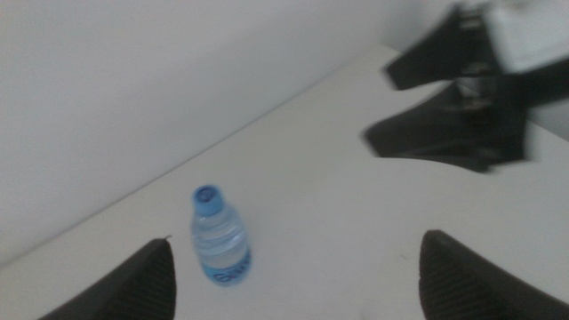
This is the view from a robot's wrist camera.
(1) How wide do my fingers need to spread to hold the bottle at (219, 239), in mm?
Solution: 62 mm
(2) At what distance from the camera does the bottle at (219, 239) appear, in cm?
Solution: 43.2 cm
